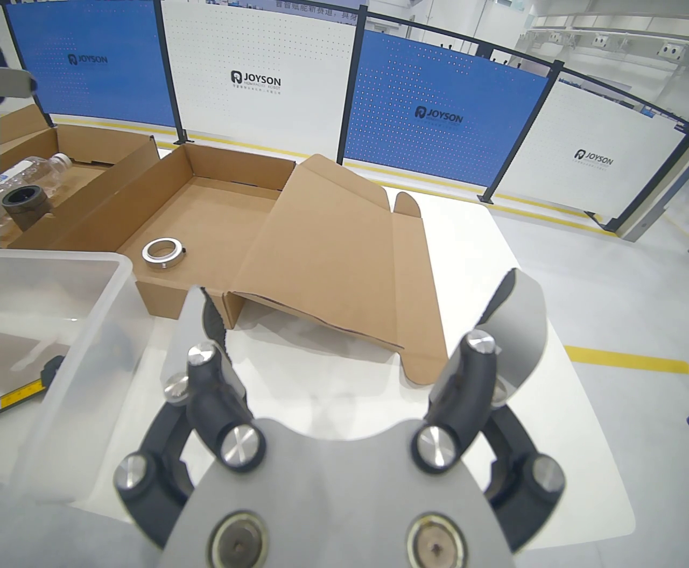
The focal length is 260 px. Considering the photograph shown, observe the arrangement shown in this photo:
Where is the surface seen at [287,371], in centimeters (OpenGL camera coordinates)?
(-6.0, -10.4, -27.6)

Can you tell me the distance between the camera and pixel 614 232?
235.5 centimetres

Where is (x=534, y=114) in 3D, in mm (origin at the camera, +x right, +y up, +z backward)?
(1495, 1251, -1911)

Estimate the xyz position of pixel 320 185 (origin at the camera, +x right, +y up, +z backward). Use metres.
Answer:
(-0.039, 0.154, -0.449)

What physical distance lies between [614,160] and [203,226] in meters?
3.14

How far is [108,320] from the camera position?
0.20 m

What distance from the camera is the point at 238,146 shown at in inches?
93.14

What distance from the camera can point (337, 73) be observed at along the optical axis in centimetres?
191.5

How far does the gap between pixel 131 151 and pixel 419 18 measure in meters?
2.77

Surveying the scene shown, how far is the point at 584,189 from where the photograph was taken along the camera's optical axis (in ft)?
7.36

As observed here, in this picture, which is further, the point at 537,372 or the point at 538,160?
the point at 538,160

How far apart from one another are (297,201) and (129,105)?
297.0 centimetres

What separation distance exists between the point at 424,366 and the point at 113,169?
1.753ft

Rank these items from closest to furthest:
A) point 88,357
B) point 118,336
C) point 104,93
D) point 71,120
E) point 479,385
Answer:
point 479,385 → point 88,357 → point 118,336 → point 104,93 → point 71,120

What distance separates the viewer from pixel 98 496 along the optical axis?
18.1 centimetres

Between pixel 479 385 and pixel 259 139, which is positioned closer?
pixel 479 385

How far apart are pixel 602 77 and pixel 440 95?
5.860 ft

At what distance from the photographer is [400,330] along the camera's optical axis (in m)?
0.33

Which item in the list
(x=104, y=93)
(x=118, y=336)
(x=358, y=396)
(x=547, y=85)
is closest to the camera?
(x=118, y=336)

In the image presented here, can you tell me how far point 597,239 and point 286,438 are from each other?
3130 mm

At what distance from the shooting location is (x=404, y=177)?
2.38 metres

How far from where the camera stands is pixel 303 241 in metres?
0.34

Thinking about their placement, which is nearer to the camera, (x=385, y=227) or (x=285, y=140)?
(x=385, y=227)
